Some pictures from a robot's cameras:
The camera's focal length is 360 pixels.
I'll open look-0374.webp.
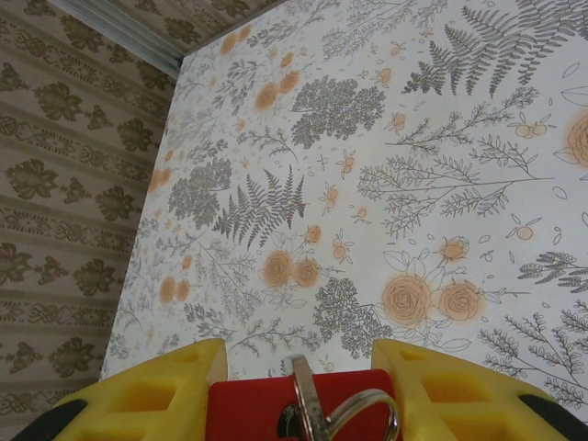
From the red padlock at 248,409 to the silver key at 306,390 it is 13 millimeters.
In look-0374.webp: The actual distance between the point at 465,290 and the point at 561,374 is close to 72 millimeters.
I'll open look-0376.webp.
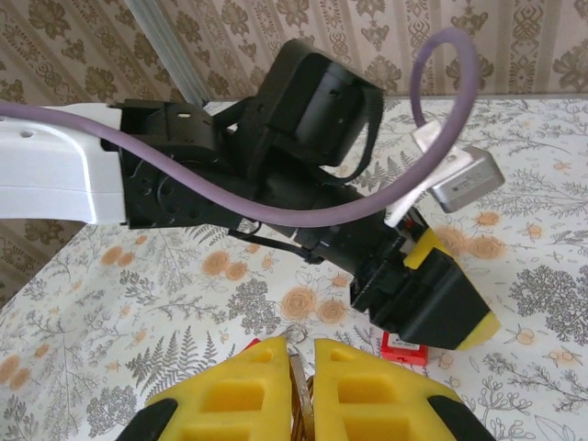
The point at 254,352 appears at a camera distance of 82 millimeters.
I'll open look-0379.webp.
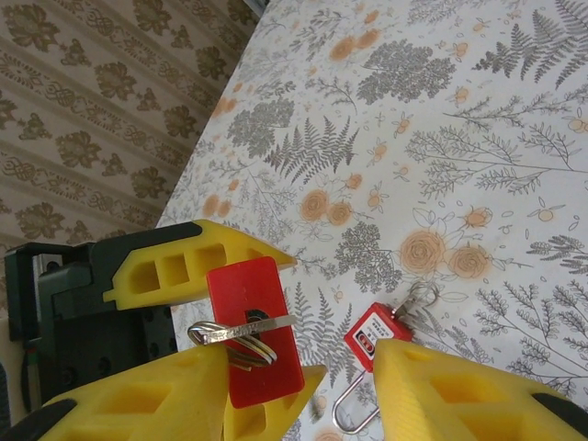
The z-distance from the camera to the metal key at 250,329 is 89 millimeters.
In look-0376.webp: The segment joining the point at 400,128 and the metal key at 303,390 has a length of 527 millimeters.
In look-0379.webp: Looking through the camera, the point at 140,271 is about 128 millimeters away.
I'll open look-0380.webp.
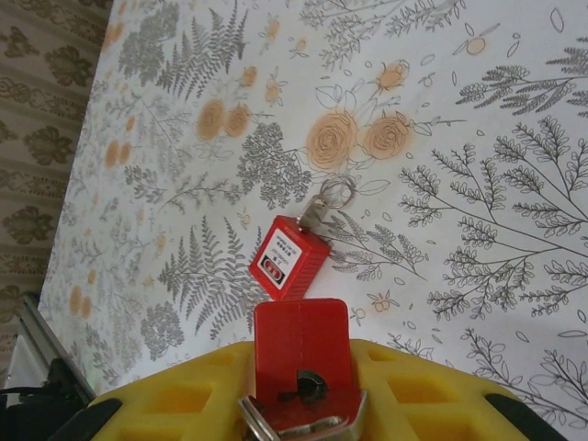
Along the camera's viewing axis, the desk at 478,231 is 174 millimeters out.
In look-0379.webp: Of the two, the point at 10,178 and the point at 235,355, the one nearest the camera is the point at 235,355.
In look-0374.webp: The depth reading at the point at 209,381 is 72 millimeters.
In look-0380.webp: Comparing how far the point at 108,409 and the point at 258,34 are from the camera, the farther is the point at 258,34.
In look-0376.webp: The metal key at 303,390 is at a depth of 81 millimeters.
